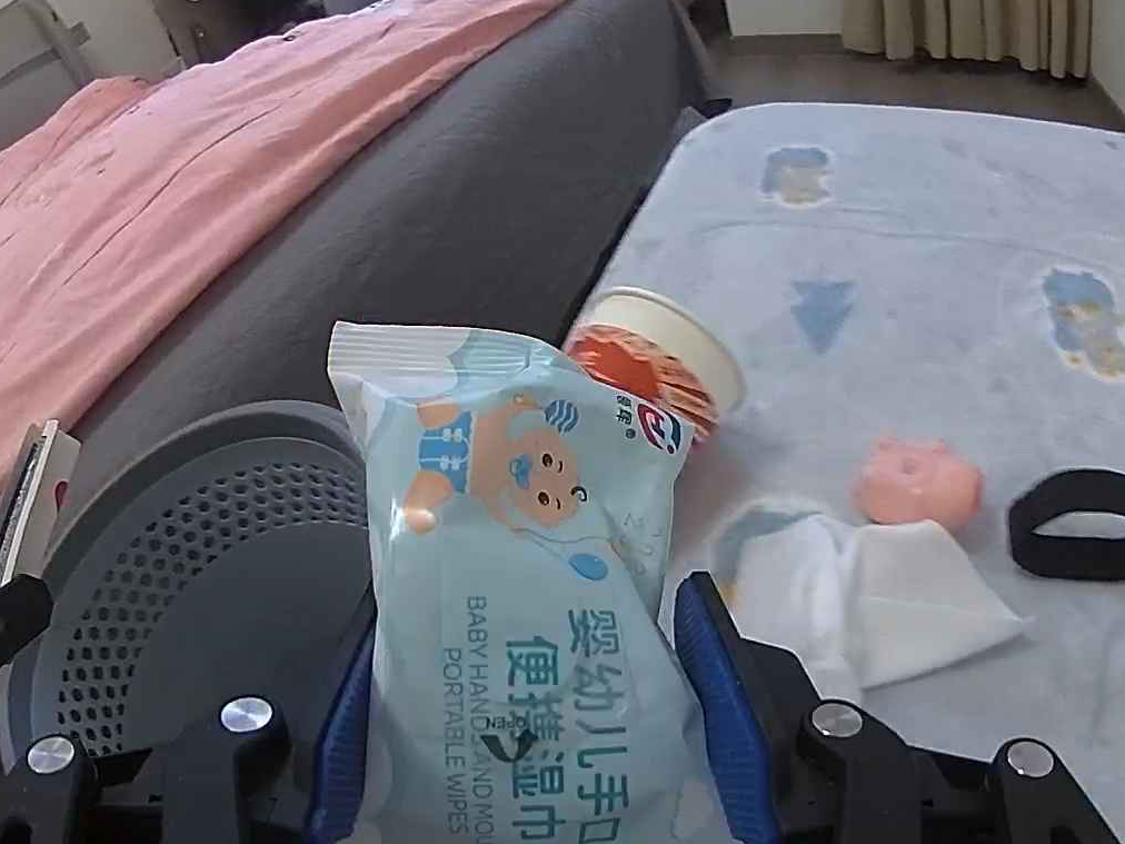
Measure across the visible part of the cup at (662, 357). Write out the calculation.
Real span ≈ 6.9 cm
Edges: (586, 310), (740, 406)
Span in pixels = √((740 - 586)² + (406 - 310)²) = 181 px
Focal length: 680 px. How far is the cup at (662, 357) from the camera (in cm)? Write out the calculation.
Depth = focal length × real span / span in pixels = 680 × 6.9 / 181 = 25.9 cm
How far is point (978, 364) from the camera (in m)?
0.27
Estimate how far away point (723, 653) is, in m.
0.09
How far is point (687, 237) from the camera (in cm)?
38.9
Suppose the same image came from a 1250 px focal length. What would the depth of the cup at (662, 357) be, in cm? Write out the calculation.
Depth = focal length × real span / span in pixels = 1250 × 6.9 / 181 = 47.7 cm
